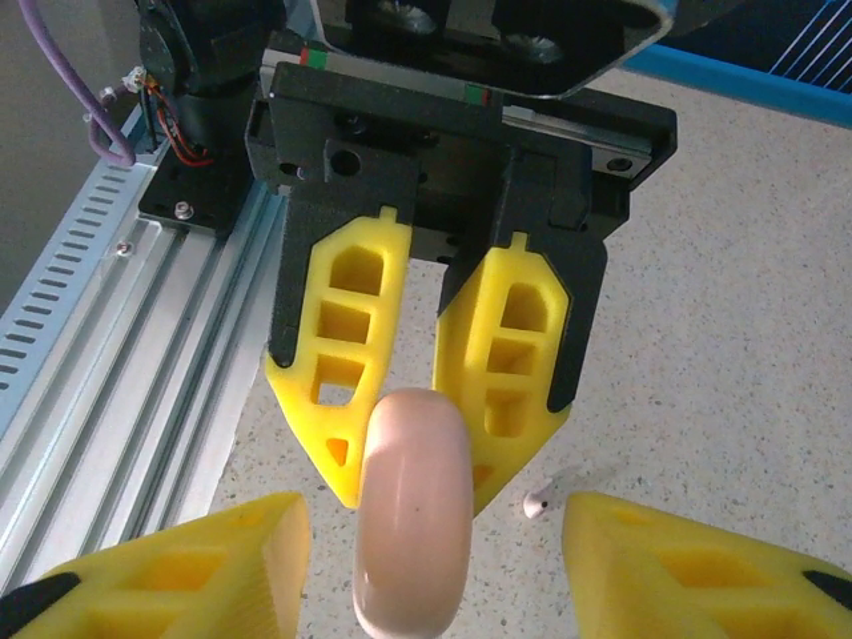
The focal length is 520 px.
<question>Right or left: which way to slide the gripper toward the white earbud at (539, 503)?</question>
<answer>right</answer>
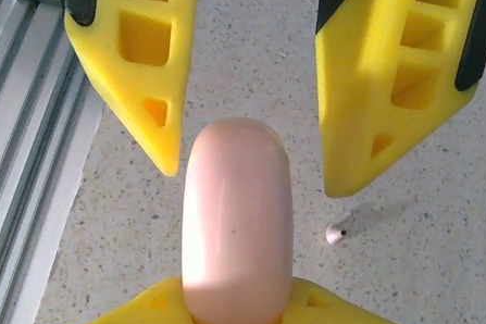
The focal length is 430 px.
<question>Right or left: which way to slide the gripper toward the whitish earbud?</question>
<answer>right</answer>
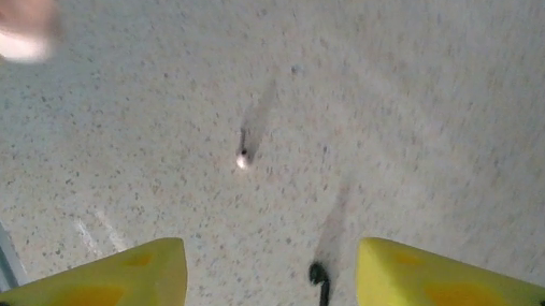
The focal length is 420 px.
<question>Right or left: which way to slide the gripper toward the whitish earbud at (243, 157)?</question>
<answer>left</answer>
